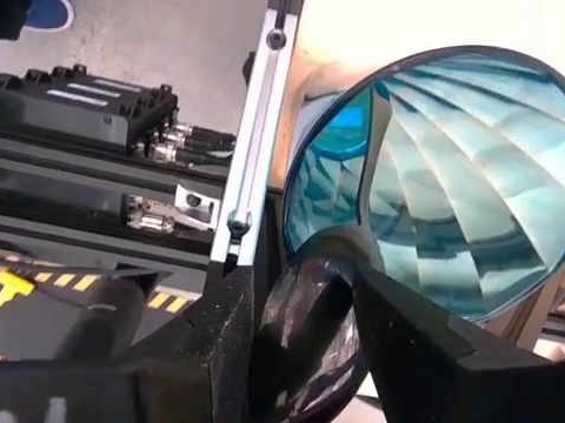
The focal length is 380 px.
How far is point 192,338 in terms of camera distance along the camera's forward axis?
0.064 m

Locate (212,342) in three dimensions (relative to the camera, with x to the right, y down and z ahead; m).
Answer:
(-0.012, 0.022, 0.062)

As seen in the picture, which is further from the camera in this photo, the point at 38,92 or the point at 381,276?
the point at 38,92

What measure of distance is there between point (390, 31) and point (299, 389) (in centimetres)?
20.2

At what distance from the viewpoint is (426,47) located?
0.738ft

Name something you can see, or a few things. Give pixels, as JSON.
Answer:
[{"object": "teal glass", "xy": [451, 187]}]

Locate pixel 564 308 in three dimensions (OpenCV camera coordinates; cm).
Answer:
(21.4, 7.4, 29.5)

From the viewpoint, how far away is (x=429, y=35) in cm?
22.2

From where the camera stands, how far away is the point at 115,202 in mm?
256

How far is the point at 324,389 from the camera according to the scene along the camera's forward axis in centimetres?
9.6

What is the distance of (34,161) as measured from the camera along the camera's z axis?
226 millimetres

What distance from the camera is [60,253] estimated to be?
10.23 inches

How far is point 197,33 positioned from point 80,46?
285 mm

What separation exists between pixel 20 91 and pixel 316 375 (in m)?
0.274

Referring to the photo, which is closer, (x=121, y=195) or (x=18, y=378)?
(x=18, y=378)

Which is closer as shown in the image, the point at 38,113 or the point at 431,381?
the point at 431,381

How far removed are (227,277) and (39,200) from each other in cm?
21.5

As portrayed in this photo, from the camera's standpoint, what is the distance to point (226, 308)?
0.076m
